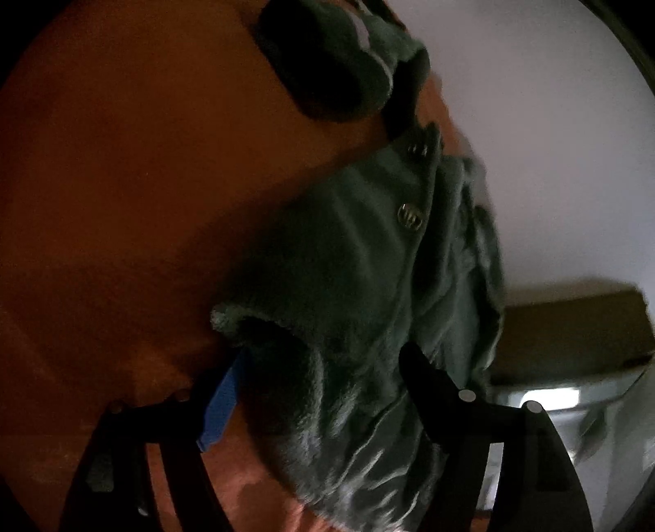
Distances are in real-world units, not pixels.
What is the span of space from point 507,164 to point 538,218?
1.132ft

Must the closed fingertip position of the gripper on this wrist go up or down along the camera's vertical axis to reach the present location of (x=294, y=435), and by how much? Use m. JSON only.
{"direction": "down", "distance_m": 0.044}

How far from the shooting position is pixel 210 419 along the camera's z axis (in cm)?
6.3

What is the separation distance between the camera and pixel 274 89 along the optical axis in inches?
5.16

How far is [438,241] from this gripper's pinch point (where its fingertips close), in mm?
130

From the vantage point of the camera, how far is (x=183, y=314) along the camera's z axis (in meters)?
0.09

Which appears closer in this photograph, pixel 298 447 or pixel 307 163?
pixel 298 447

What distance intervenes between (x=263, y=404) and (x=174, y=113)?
0.488ft

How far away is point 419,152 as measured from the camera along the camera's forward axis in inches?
7.76

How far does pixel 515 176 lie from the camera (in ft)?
2.95

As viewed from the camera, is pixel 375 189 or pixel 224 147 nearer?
pixel 224 147

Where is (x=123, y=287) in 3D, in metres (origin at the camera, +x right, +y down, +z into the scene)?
(-0.077, 0.005, 0.070)

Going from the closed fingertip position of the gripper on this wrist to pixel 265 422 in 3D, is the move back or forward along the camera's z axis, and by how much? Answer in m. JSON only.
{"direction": "back", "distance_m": 0.025}

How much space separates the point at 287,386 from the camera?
0.354 feet

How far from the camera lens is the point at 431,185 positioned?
0.18 meters

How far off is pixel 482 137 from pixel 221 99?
48.27 inches

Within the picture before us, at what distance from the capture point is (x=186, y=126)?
0.09 meters

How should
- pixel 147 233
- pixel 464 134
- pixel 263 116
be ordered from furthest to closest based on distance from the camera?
pixel 464 134 > pixel 263 116 > pixel 147 233

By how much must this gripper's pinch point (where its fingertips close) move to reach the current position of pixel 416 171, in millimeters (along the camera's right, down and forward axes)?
(75, -121, 57)

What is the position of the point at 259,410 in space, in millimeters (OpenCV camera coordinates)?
(-34, 68, 107)

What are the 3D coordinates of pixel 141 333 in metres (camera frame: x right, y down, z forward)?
(-0.071, 0.023, 0.074)

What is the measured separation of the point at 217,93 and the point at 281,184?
0.07m

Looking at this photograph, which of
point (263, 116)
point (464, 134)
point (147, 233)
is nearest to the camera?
point (147, 233)

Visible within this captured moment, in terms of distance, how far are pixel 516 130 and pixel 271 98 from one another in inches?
47.23

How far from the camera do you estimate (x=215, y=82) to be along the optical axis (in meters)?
0.10

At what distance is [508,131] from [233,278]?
4.156 feet

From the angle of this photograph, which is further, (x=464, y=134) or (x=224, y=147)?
(x=464, y=134)
